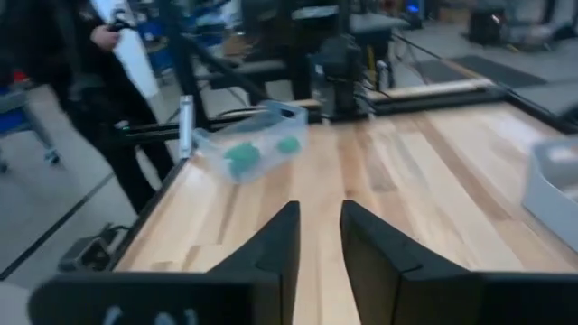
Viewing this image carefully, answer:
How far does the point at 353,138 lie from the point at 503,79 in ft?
11.02

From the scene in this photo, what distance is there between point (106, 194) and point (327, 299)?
2.35 m

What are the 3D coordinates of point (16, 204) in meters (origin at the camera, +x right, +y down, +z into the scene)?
(-2.121, 0.317, 2.229)

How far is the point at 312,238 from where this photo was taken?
0.39m

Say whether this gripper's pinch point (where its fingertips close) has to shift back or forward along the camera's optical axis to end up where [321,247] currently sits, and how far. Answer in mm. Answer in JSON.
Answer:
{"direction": "forward", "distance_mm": 262}

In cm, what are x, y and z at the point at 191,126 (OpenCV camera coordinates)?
(-23.1, -8.4, 67.5)

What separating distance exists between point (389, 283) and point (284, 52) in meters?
1.05

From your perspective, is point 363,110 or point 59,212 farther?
point 59,212

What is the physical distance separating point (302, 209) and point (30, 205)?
2.67 meters

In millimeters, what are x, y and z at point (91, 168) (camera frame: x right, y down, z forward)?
(-1796, 45, 2597)

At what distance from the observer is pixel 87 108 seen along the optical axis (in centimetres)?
73.5

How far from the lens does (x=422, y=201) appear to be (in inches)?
16.43

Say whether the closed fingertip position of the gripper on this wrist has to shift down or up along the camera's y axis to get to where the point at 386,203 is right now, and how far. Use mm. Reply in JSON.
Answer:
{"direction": "down", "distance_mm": 40}

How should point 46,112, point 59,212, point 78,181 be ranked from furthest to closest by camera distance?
point 46,112, point 78,181, point 59,212

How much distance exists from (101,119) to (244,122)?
0.39 metres

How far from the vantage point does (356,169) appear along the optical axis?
515 millimetres

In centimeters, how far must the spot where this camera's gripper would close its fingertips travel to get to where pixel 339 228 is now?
30.1

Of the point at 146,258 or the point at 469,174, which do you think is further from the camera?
the point at 469,174

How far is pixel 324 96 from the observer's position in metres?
0.70

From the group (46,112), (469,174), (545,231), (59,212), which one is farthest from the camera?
(46,112)

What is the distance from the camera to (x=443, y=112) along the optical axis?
0.67 m

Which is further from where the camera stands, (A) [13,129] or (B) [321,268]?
(A) [13,129]

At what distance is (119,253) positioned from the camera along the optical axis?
1.318ft

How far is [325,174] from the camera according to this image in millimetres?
515

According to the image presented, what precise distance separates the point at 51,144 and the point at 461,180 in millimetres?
3501

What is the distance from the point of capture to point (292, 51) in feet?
3.34

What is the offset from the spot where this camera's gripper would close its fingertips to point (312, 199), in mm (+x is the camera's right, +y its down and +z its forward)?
(22, 37, 350)
